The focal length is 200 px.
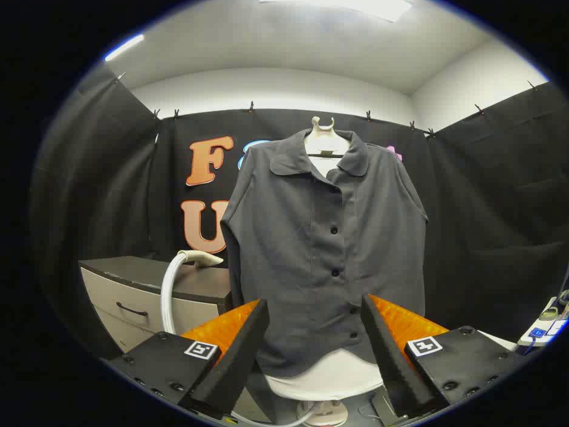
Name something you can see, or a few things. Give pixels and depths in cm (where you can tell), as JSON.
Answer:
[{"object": "dark button-up shirt", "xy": [325, 248], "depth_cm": 38.2}, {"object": "mannequin form", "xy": [325, 140], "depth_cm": 47.3}, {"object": "cabinet", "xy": [141, 305]}]

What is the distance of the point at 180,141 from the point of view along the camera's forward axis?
1.094 m

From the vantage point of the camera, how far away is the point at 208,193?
1.057 meters

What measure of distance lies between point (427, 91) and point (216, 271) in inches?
108.08

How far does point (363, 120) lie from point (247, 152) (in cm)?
108.1

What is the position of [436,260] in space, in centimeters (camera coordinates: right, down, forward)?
(98.0, 35.2, 98.2)

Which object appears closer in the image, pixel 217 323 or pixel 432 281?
pixel 217 323

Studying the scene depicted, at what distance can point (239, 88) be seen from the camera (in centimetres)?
155.6

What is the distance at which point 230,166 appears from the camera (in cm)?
108.1

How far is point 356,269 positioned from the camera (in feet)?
1.218

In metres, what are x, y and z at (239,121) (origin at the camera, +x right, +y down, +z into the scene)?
(-0.315, -0.680, 1.137)

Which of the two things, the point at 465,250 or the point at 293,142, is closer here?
the point at 293,142

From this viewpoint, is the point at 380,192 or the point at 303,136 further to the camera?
the point at 303,136

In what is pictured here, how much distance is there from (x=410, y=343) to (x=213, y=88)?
7.485ft

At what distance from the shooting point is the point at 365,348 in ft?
1.050

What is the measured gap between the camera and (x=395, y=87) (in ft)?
5.573

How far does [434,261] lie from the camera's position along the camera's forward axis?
97.7cm

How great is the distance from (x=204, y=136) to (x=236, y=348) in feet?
4.294
